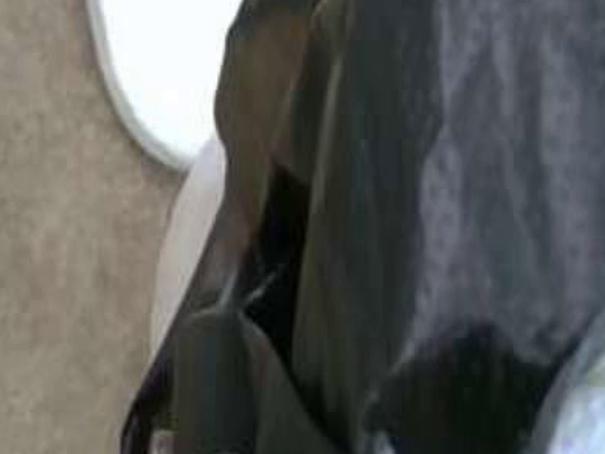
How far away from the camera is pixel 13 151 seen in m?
0.36

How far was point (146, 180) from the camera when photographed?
15.63 inches

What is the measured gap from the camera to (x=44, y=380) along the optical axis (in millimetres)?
349

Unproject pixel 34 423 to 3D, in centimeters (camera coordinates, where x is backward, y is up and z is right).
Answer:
(-34.3, -7.0, -12.7)

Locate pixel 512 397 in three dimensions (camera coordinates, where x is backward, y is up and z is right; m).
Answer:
(-0.075, -0.012, 0.020)

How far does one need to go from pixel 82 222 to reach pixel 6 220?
0.04 meters

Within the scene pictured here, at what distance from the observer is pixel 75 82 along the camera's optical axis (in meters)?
0.38

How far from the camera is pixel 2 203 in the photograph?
350mm

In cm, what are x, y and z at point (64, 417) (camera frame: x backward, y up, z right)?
(-35.2, -6.9, -11.5)

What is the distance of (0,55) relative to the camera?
14.21 inches

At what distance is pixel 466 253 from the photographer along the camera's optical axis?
7.5cm

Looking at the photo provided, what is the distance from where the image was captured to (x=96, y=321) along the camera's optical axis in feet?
1.21

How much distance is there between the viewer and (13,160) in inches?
14.04
